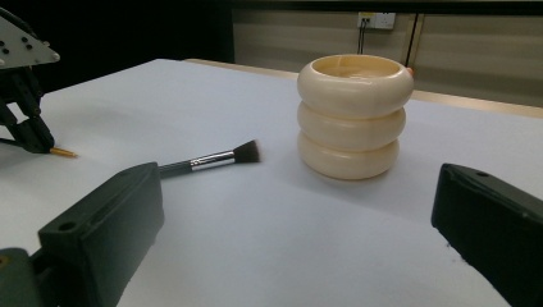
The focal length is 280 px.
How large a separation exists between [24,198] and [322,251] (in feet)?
0.932

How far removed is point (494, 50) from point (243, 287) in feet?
4.951

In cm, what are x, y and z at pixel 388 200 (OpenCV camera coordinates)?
(10.4, 4.2, 24.4)

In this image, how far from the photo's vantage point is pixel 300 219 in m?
0.231

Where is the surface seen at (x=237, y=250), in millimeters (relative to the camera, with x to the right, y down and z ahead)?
(-25, 73, 207)

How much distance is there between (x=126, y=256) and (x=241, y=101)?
1.300 ft

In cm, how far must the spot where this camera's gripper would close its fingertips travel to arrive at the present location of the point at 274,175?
17.1

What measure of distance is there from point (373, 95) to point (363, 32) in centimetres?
137.7

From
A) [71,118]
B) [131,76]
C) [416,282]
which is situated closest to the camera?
[416,282]

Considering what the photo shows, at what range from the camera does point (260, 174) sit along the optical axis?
11.20 inches

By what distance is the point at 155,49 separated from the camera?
1.179 m

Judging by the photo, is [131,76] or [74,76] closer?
[131,76]

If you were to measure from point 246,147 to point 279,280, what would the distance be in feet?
0.495

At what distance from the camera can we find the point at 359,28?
4.634 ft

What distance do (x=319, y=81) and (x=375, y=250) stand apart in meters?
0.140

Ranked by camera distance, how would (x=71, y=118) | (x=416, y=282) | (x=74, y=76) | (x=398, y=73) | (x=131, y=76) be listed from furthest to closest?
(x=74, y=76) > (x=131, y=76) > (x=71, y=118) > (x=398, y=73) > (x=416, y=282)

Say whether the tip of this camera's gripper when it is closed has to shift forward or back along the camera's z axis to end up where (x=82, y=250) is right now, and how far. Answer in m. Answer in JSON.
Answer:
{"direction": "back", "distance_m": 0.059}

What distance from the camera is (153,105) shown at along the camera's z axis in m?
0.451

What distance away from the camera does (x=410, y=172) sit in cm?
27.6

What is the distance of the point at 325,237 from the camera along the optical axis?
0.700ft

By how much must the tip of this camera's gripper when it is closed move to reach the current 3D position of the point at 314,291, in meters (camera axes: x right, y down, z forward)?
(0.019, 0.082, 0.066)

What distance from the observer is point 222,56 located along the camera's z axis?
4.907 ft

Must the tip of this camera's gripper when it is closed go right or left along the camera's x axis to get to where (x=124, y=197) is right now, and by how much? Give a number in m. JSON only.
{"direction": "left", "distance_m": 0.044}

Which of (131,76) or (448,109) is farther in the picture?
(131,76)

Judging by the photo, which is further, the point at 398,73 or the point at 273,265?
the point at 398,73

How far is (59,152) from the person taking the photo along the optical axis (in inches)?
13.06

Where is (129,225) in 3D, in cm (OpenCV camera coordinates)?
(-3.5, 1.8, 6.9)
